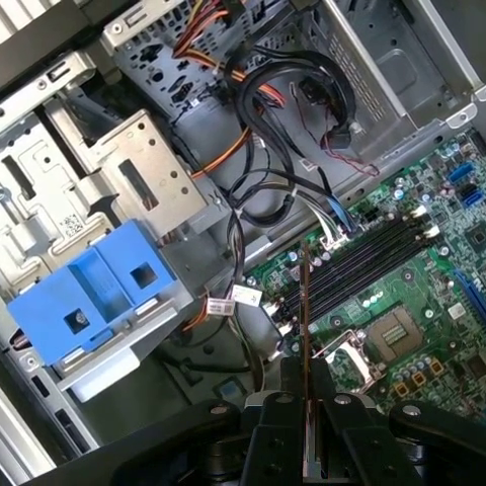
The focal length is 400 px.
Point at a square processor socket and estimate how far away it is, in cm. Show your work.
Location: (395, 334)
Edges: (376, 348), (413, 322)
Size in the image = sqrt((413 - 376)**2 + (348 - 322)**2) = 45 px
Physical size ~ 4.1 cm
Distance from the camera = focal length * physical size / size in the image = 400 * 4.1 / 45 = 36.4 cm
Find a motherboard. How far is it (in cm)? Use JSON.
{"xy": [448, 306], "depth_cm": 35.8}
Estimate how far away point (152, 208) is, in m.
0.21
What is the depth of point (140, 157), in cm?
20.8
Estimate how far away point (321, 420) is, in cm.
11.1
